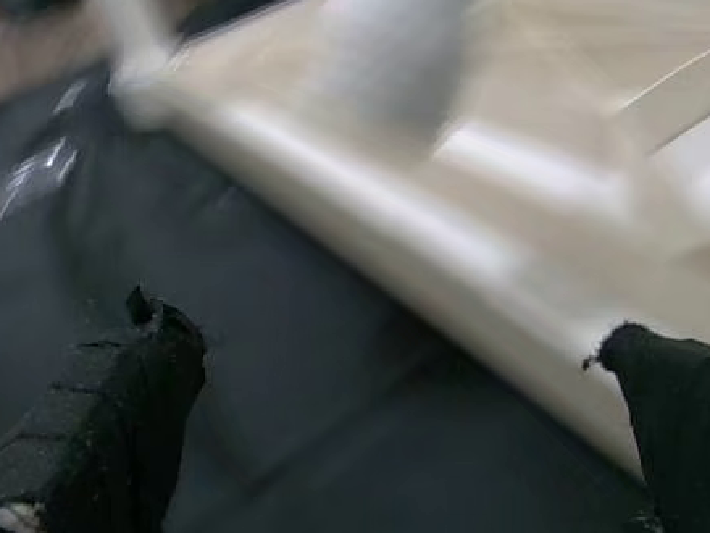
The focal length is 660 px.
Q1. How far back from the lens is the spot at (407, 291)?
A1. about 27.4 centimetres

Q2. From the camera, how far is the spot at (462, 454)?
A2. about 21.6 centimetres

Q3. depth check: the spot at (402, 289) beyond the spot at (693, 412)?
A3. yes

